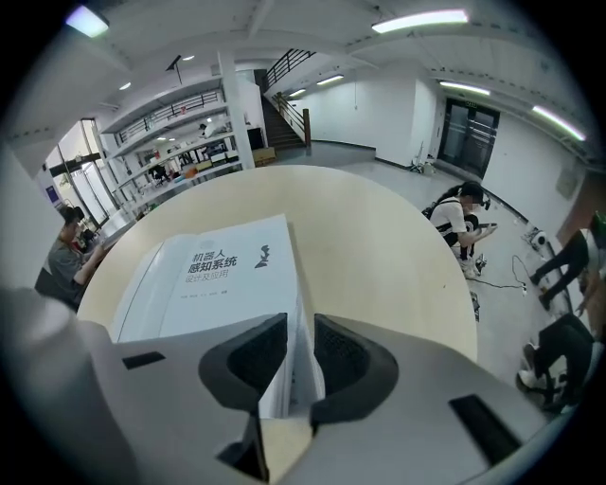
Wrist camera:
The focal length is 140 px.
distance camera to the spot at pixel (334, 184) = 15.0 inches
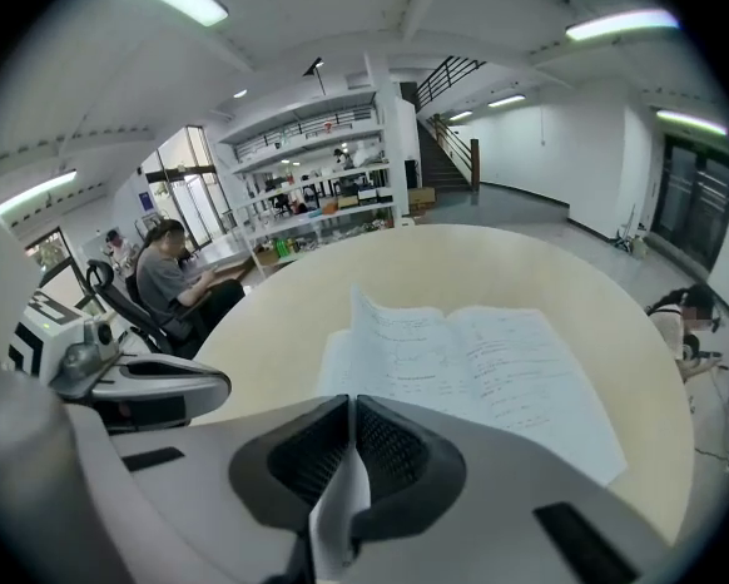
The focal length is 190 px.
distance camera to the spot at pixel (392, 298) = 13.8 inches
